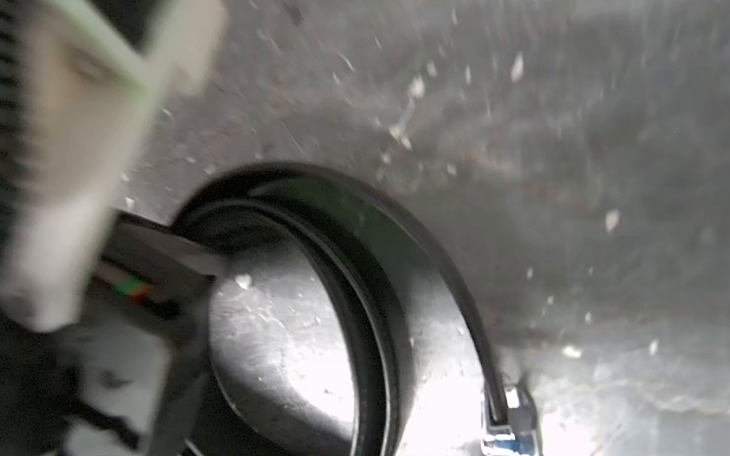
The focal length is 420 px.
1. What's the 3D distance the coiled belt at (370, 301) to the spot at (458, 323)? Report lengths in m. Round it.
0.04
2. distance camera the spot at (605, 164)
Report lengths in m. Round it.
0.15
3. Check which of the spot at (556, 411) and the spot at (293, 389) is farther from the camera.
spot at (293, 389)
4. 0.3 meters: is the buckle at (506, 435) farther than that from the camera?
no
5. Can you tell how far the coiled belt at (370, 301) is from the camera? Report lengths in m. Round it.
0.16
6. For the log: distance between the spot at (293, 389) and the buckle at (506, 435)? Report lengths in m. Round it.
0.10
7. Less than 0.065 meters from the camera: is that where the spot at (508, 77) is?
no
